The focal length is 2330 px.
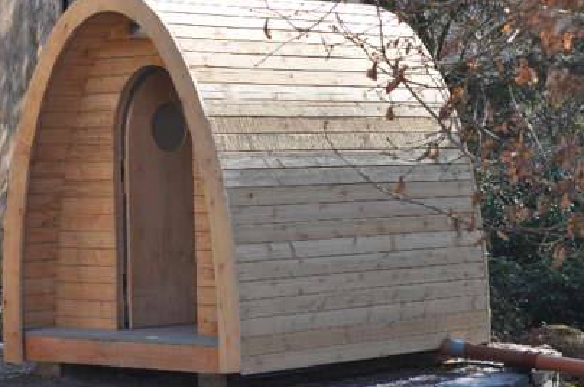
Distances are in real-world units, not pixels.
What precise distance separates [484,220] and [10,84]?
492 cm

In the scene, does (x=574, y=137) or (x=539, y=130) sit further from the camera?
(x=539, y=130)

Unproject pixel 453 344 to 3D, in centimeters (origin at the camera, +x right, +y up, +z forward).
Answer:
(107, -101, 1557)

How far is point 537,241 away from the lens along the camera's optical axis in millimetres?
23521

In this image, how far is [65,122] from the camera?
16.3 m

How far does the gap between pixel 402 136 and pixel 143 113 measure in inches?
70.5

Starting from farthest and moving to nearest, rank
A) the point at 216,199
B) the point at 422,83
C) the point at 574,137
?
the point at 422,83 → the point at 216,199 → the point at 574,137

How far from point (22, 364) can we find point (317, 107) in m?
3.52

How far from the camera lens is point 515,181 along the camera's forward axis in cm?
942

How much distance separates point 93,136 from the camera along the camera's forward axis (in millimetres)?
16107

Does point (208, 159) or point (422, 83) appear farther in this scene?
point (422, 83)

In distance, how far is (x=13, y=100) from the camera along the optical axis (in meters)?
22.9

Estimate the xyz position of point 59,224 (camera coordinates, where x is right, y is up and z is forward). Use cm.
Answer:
(-163, -22, 1632)

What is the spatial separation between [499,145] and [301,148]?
3118mm

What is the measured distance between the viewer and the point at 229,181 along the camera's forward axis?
13.9 meters

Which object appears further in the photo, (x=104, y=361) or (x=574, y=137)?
(x=104, y=361)

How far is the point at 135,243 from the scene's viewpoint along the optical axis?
15.9m

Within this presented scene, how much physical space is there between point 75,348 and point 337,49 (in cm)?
270

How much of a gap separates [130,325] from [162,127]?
55.7 inches

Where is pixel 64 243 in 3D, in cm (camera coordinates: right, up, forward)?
(-159, -35, 1629)

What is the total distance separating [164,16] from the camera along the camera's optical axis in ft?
47.3

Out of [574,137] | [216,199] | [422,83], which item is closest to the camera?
[574,137]

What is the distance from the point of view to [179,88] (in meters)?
14.1
